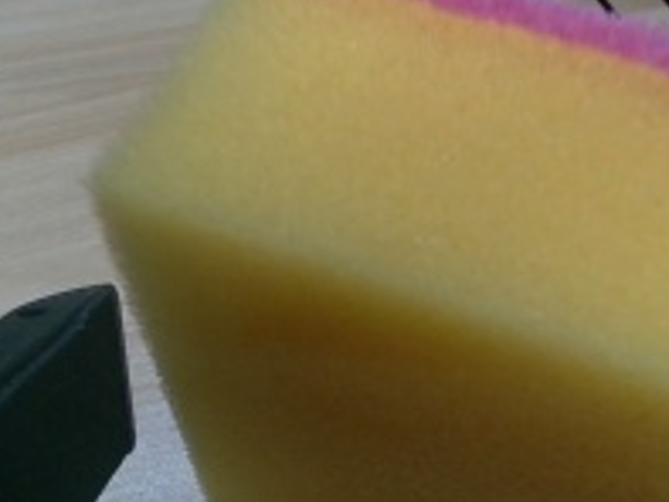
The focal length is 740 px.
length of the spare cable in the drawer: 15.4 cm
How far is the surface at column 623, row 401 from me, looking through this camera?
1.7 inches

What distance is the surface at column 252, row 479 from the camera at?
2.7 inches

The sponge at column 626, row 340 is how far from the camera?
1.7 inches

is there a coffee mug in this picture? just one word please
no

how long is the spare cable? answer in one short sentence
the spare cable is 15.4 cm long.

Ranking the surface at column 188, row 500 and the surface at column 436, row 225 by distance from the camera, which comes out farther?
The surface at column 188, row 500

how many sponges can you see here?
there is one sponge.

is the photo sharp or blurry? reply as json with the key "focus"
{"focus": "blurry"}

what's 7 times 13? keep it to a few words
it's 91

